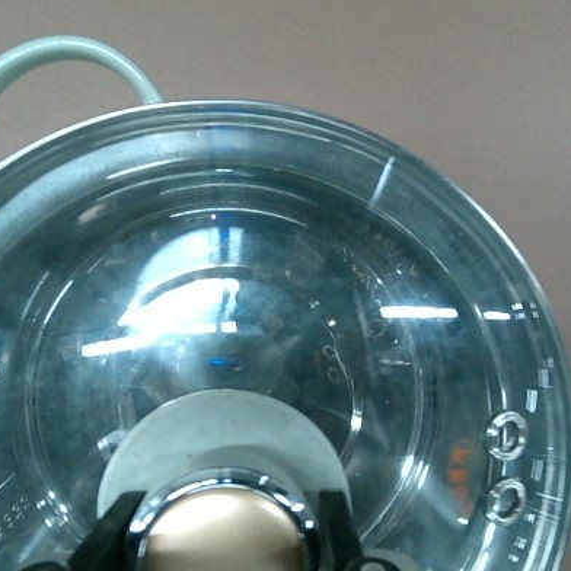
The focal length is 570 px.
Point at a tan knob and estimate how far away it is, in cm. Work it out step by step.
Location: (225, 549)
Opposite edges: (143, 564), (305, 564)
Span in the image = 305 − 143 = 162 px
Physical span ≈ 3.7 cm
Depth = focal length × physical span / span in the image = 570 × 3.7 / 162 = 13.0 cm
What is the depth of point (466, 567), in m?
0.197
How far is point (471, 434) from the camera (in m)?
0.197
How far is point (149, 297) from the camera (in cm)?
19.5
